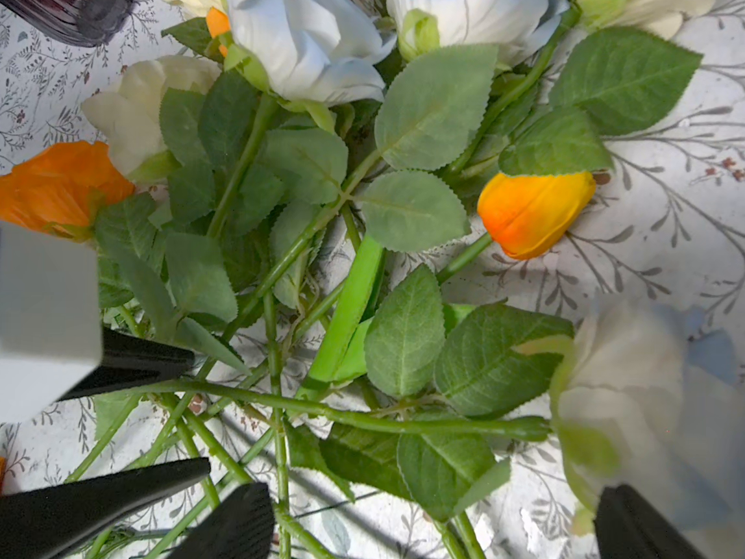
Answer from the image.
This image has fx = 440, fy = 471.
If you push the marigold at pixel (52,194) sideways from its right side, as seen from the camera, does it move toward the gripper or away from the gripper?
Away from the gripper
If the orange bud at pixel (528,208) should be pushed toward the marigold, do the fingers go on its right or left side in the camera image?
Right
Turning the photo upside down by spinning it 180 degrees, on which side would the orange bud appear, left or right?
Left
